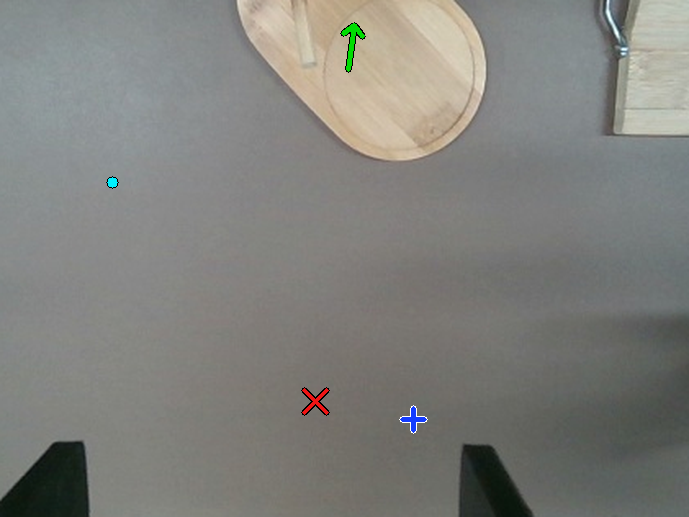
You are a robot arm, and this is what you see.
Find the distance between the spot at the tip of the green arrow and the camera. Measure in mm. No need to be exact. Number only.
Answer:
491
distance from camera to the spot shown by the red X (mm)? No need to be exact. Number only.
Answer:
565
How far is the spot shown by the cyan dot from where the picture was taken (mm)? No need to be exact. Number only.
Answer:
515
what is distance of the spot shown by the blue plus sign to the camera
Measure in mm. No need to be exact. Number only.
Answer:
575
